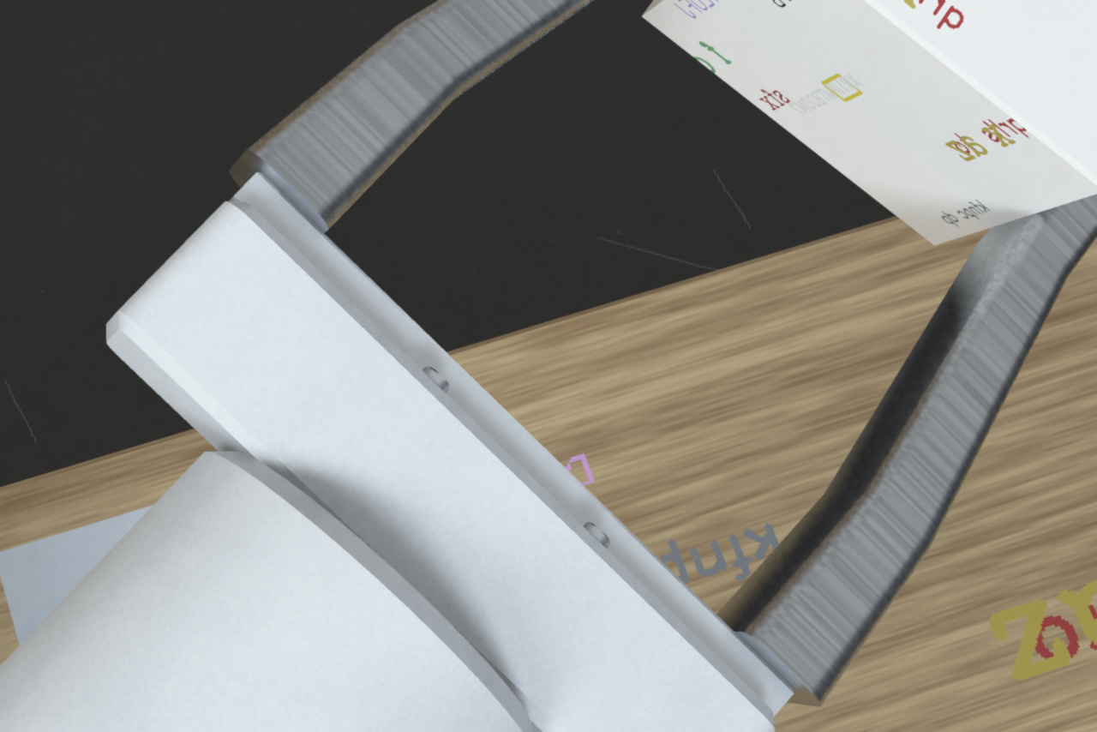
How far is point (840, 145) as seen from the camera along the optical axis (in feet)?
1.528

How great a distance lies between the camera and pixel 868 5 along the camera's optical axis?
1.336 ft

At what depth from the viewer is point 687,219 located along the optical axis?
138.1 cm

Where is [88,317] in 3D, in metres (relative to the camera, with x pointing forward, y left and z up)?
(1.353, 0.227, 0.024)

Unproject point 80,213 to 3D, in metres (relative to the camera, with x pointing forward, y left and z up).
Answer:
(1.378, 0.236, 0.077)

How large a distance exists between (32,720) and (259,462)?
5.0 cm

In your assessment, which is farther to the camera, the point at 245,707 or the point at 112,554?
the point at 112,554

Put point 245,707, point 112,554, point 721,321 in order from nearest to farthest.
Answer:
point 245,707, point 112,554, point 721,321

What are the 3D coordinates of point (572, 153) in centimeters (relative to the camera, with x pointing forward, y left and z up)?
(139.6, -1.2, 10.8)

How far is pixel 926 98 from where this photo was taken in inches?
16.72

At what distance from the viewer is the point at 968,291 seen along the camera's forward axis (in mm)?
443

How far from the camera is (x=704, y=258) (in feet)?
4.502

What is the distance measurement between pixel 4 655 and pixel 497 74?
809 mm

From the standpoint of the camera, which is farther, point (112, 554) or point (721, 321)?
point (721, 321)

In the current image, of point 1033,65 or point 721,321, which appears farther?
point 721,321

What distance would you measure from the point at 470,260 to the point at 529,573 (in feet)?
3.171

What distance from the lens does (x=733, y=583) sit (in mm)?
654

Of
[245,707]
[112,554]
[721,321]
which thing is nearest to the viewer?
[245,707]

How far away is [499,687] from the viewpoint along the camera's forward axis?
394mm

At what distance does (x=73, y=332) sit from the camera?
4.428ft

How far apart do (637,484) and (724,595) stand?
3.5cm

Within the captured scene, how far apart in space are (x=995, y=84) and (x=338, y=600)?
4.92 inches

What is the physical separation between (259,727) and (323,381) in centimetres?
5.4
